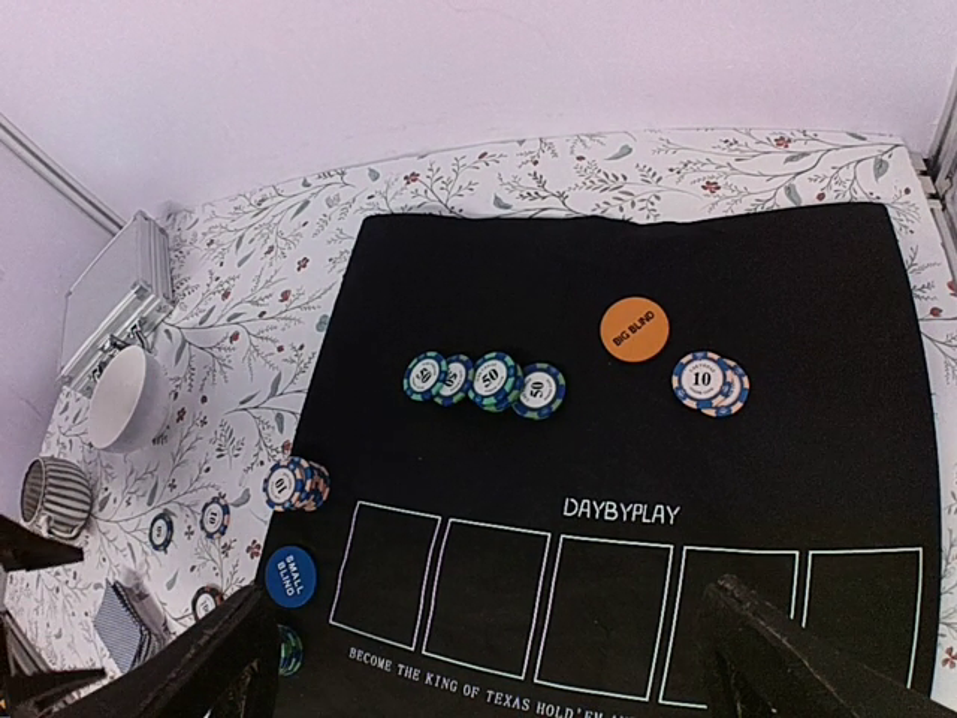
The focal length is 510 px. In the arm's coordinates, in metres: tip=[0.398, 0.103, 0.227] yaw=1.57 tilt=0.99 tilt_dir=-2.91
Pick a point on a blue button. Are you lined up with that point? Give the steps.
Blue button: at (290, 569)
Spot straight below the gripper: (610, 610)
Offset right in the image ≈ -0.234 m
Offset up in the image ≈ 0.031 m
Image right, in the arm's axes = (cos(yaw), sin(yaw)) = (cos(1.57), sin(1.57)) = (0.001, 1.000)
Image up, in the arm's axes = (-sin(yaw), cos(yaw)) = (-1.000, 0.001)
Move = offset right * image right + offset up * image up = -0.234 * (0.001, 1.000) + 0.031 * (-1.000, 0.001) = (-0.031, -0.234) m
Target = tip + move = (0.398, 0.103) + (-0.031, -0.234) = (0.367, -0.131) m
Length of the move = sqrt((-0.031)^2 + (-0.234)^2) = 0.236 m
Lined up (within 0.02 m)? 0.236 >= 0.02, so no
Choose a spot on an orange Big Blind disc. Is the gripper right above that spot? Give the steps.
Orange Big Blind disc: at (633, 322)
Spot straight below the gripper: (610, 610)
Offset right in the image ≈ 0.038 m
Offset up in the image ≈ 0.187 m
Image right, in the arm's axes = (cos(yaw), sin(yaw)) = (cos(1.57), sin(1.57)) = (0.001, 1.000)
Image up, in the arm's axes = (-sin(yaw), cos(yaw)) = (-1.000, 0.001)
Move = offset right * image right + offset up * image up = 0.038 * (0.001, 1.000) + 0.187 * (-1.000, 0.001) = (-0.187, 0.038) m
Target = tip + move = (0.398, 0.103) + (-0.187, 0.038) = (0.211, 0.141) m
Length of the move = sqrt((-0.187)^2 + 0.038^2) = 0.191 m
Lined up (within 0.02 m)? 0.191 >= 0.02, so no
